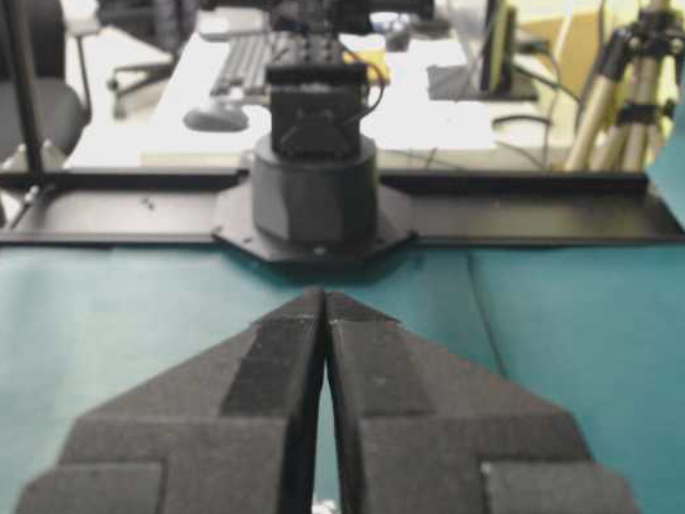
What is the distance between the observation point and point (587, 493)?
79mm

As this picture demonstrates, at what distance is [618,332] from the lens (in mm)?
667

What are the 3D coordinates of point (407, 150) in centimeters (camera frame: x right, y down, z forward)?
(9.2, -15.1, 120.6)

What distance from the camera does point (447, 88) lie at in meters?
1.445

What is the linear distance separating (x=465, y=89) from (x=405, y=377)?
4.525ft

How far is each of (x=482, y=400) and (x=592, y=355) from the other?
0.568 meters

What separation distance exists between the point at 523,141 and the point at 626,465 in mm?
845

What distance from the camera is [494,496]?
7.8 cm

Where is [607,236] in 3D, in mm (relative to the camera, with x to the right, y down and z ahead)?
(252, -20, 807)

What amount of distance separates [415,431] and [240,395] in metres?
0.023

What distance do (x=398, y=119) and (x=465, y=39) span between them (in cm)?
32.2

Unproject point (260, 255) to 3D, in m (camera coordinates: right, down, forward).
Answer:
(-0.070, -0.001, 0.725)

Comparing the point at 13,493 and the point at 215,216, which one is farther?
the point at 215,216

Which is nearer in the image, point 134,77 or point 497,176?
point 497,176

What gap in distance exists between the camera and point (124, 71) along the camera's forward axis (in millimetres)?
3556

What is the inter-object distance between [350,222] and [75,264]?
0.810 ft

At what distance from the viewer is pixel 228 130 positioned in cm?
128.6

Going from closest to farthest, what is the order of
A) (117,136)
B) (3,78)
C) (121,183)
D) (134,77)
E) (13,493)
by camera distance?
(13,493)
(121,183)
(3,78)
(117,136)
(134,77)

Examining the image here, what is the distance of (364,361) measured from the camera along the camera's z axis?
116mm

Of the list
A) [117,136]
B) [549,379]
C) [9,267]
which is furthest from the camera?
[117,136]

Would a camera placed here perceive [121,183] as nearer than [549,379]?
No

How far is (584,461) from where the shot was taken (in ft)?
0.267

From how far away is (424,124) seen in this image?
51.20 inches
